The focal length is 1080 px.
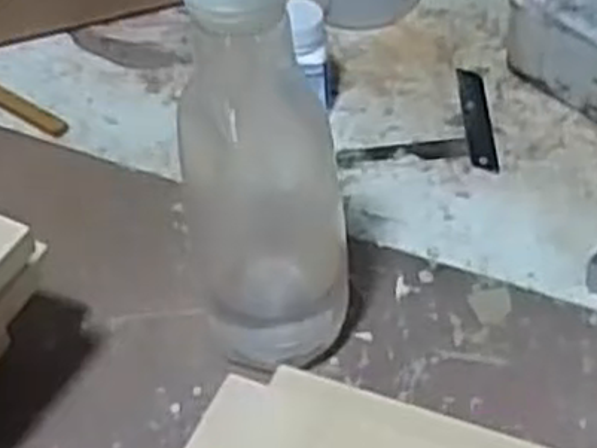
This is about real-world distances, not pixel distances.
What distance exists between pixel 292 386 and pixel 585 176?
0.258m

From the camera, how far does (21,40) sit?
793 mm

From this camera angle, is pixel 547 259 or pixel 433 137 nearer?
pixel 547 259

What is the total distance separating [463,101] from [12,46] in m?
0.328

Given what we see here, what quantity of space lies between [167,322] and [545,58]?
30.2 centimetres

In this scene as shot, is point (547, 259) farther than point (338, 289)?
Yes

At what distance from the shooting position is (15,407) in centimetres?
54.7

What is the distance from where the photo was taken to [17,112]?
2.384 ft

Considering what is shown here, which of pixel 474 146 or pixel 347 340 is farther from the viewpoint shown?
pixel 474 146

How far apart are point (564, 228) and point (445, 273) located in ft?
0.281

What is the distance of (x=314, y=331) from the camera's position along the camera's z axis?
0.540m

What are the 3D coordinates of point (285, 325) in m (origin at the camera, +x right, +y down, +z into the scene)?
(-0.007, 0.050, 0.535)

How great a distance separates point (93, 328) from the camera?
585 millimetres

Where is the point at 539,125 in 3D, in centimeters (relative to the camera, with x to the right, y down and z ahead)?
(15.7, -6.4, 69.7)

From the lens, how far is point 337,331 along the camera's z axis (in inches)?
21.75

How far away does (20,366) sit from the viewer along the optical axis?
0.562 m

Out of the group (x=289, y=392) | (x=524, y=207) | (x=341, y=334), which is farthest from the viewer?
(x=524, y=207)

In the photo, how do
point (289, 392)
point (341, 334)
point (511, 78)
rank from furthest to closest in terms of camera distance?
point (511, 78), point (341, 334), point (289, 392)

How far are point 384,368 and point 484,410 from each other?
55 mm

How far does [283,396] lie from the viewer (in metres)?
0.491

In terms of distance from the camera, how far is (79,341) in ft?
1.894

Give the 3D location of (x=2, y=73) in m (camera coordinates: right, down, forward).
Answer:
(-0.208, -0.106, 0.769)

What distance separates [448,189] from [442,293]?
10.0 cm
